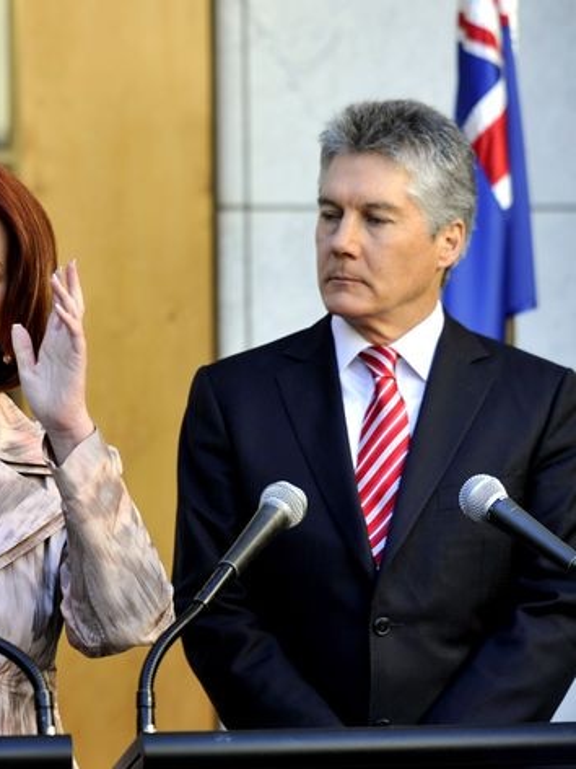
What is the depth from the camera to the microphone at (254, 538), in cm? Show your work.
Edge pixels: (287, 481), (206, 605)
True size across the line of sight ~ 18.8 cm
Apparent size = sqrt((287 - 206)**2 + (605 - 481)**2) = 148 px
Focal length ~ 4520 px
Depth = focal length * true size / apparent size = 4520 * 18.8 / 148 = 574.2 cm
